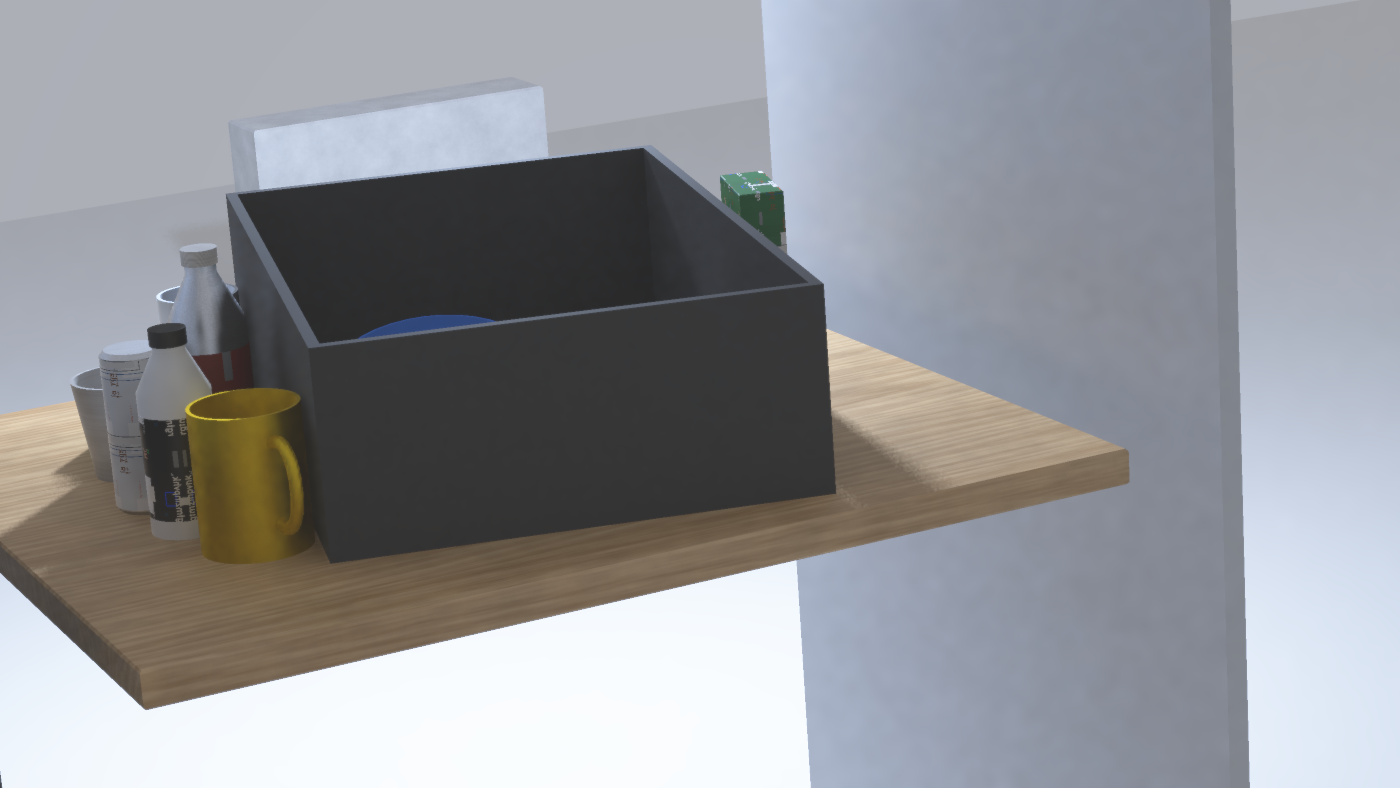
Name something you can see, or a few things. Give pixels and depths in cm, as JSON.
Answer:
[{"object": "mug", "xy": [250, 475], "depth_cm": 253.8}]

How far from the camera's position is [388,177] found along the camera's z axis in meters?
3.08

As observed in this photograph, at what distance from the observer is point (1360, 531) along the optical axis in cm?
465.1

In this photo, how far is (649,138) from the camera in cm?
765.5

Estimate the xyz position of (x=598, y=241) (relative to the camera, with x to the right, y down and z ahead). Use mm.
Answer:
(-95, -143, 3146)

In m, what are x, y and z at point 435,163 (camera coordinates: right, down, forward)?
(-0.470, -0.409, 5.945)

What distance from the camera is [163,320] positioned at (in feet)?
9.75

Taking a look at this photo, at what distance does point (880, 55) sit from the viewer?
310.5 cm

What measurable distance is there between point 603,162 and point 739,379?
594 mm

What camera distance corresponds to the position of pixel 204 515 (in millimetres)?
2563

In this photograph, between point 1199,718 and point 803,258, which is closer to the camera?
point 1199,718

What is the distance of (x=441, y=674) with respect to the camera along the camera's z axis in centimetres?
434.8

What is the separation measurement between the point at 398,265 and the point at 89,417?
0.43m

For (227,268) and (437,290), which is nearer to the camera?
(437,290)

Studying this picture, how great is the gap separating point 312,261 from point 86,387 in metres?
0.34

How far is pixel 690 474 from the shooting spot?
102.13 inches

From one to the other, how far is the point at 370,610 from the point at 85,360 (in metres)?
3.72

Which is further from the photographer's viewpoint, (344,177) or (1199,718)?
(344,177)
